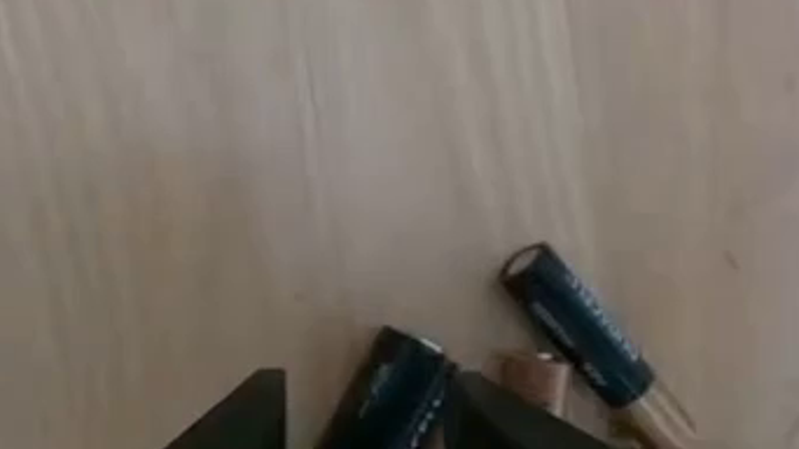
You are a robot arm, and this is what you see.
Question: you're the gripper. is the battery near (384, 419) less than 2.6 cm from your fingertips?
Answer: yes

